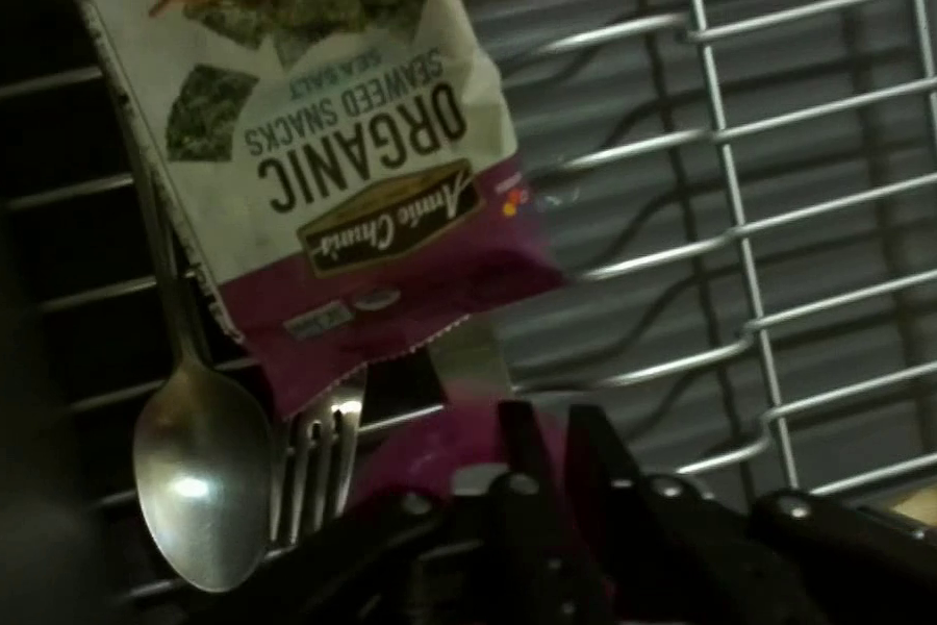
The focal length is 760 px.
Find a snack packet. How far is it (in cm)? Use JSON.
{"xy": [354, 142], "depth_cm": 18.4}
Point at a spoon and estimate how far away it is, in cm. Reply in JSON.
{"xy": [202, 475], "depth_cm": 22.6}
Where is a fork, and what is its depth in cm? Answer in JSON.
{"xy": [320, 459], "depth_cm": 22.9}
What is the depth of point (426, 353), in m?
0.247
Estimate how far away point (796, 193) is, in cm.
27.1
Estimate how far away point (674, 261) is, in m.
0.268
